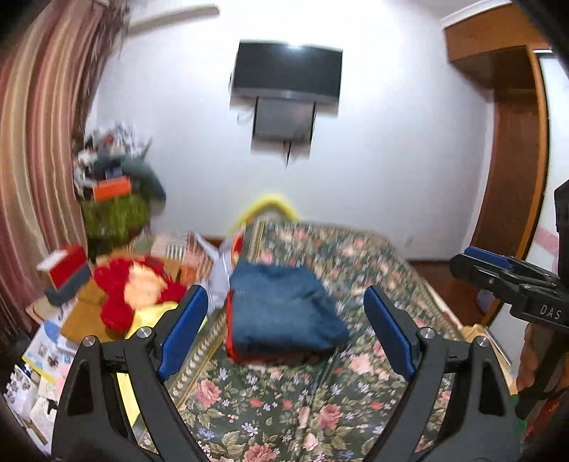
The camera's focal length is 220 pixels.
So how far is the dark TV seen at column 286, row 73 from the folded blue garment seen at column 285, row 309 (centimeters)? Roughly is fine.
140 cm.

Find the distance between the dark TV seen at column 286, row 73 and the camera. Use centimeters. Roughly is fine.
117 cm.

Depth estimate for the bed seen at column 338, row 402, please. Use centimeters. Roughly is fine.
29 cm.

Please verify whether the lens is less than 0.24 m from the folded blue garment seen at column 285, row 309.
No.

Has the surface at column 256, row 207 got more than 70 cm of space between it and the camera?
Yes.

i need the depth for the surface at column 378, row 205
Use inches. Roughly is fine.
64 in.

